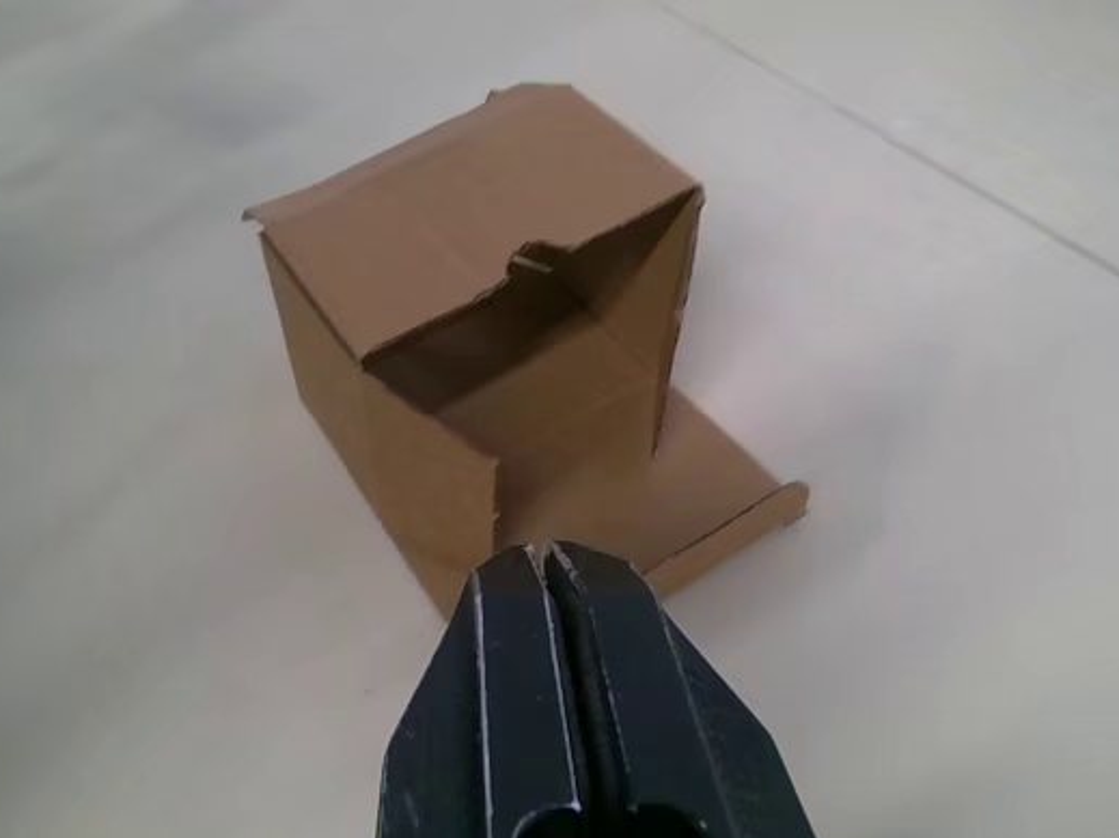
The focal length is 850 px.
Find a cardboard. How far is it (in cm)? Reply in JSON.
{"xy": [477, 285], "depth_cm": 21.0}
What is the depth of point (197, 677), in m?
0.240
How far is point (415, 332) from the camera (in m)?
0.206
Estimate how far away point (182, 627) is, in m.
0.249
